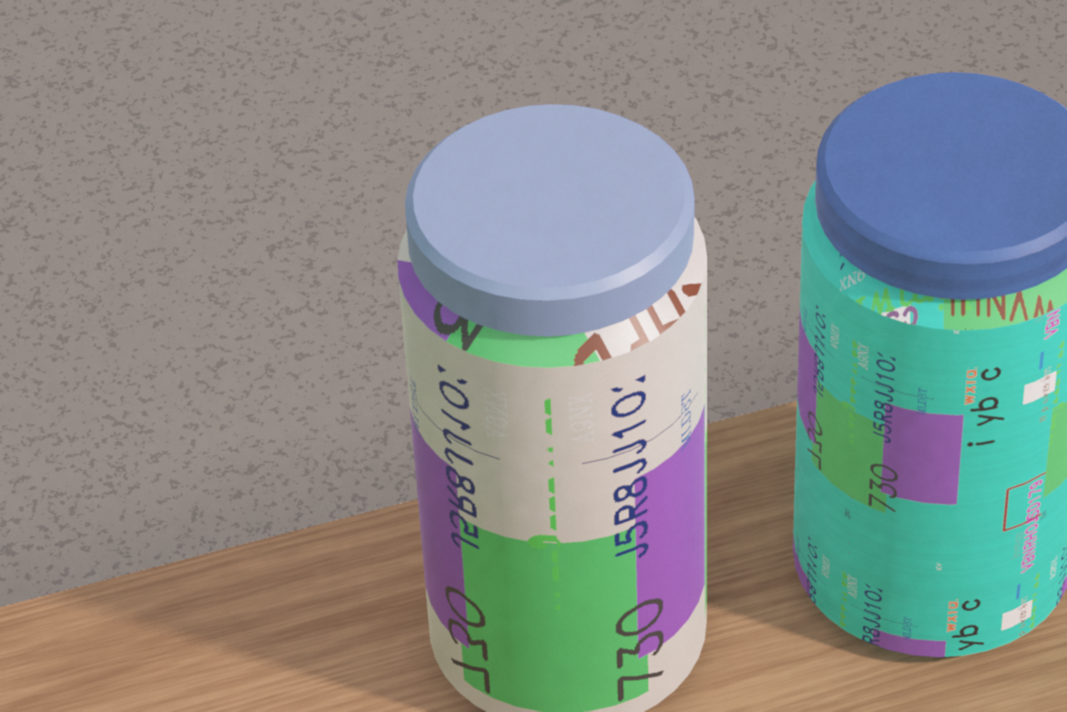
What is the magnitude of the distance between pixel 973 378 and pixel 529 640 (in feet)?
0.413

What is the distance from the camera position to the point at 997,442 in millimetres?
797

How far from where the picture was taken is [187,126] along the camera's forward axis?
241.0 centimetres

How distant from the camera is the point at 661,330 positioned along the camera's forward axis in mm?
755

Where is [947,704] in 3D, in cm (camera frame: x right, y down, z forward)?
(10.4, 8.8, 84.8)

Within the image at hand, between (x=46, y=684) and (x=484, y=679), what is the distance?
0.382 feet

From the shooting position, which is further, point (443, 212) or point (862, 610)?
point (862, 610)

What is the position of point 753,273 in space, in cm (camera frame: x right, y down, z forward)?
(14.9, -5.6, 228.1)

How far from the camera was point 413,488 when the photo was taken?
7.059 ft

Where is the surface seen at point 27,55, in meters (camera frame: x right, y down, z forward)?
(-0.372, -0.220, 2.472)

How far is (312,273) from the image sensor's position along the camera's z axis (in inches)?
90.40

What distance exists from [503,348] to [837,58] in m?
1.716

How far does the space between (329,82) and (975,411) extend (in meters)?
1.682

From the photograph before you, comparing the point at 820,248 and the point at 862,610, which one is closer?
the point at 820,248

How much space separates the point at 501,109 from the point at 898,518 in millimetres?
1610

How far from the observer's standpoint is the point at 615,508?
2.575 ft

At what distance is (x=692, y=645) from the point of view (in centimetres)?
84.5

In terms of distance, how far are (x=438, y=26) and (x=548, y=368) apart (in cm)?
175.0

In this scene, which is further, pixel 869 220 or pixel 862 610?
pixel 862 610

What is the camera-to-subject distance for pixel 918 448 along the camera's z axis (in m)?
0.799

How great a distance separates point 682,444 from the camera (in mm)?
788
